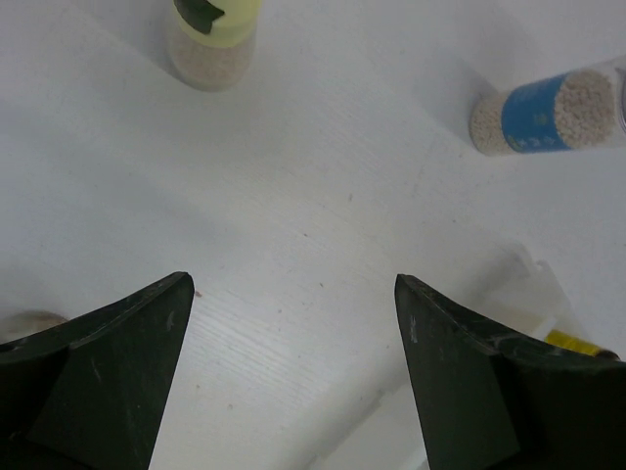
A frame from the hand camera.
Prompt: depth from camera for the yellow-capped beige bottle at pixel 210,39
Measure in millimetres.
Response: 211 millimeters

Prompt: What depth would a depth sensor at the camera report for pixel 603,299 in millimetres?
Response: 448 millimeters

Prompt: Estimate how far from the lens pixel 492,56 is. Measure in millimetres.
Response: 363 millimeters

Prompt: Who's closer to the camera, pixel 23,445 or the blue-labelled jar at pixel 543,110?
Response: Pixel 23,445

Prompt: If I drew a straight line from pixel 492,56 to pixel 603,299, how long would it be in millimetres?
Response: 312 millimeters

Prompt: Let me know the depth of pixel 480,207. Measure in millimetres.
Response: 381 millimeters

Prompt: Estimate the camera's range to pixel 299,79. Measure in millimetres.
Response: 315 millimeters

Prompt: So how far away from us is pixel 248,400 in this picture in millimetres?
Response: 337 millimeters

